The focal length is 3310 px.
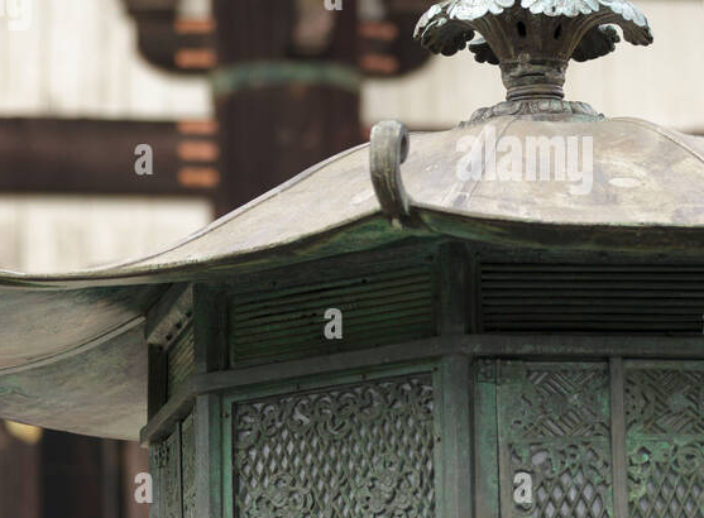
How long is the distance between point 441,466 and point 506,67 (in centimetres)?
96

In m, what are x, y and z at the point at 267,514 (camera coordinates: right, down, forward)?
(-0.16, 0.47, 6.11)

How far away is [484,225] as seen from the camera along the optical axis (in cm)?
559

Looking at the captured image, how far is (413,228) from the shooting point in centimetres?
559

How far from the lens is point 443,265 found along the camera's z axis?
5.89 metres

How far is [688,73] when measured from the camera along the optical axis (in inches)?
496

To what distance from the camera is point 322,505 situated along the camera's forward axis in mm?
6032

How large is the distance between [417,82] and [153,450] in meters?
5.79

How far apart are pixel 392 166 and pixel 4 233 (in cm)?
686

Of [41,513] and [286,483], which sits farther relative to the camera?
[41,513]

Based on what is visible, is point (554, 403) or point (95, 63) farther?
point (95, 63)

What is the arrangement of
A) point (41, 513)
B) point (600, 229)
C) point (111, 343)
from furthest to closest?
point (41, 513)
point (111, 343)
point (600, 229)

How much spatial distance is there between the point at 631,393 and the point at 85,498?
6341 mm

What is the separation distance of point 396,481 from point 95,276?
2.14 feet

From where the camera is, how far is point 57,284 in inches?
235

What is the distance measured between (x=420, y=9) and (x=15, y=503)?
2.36 m

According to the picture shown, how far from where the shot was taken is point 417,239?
5.88 metres

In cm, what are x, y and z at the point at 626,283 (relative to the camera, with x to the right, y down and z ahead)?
(49, 4, 594)

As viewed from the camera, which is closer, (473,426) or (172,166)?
(473,426)

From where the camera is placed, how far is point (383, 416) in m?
5.96

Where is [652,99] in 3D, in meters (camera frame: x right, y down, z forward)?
(1.14, -0.61, 12.55)

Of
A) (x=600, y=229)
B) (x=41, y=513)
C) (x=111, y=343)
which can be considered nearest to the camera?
(x=600, y=229)

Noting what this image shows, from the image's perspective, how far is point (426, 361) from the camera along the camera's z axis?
5.89 metres
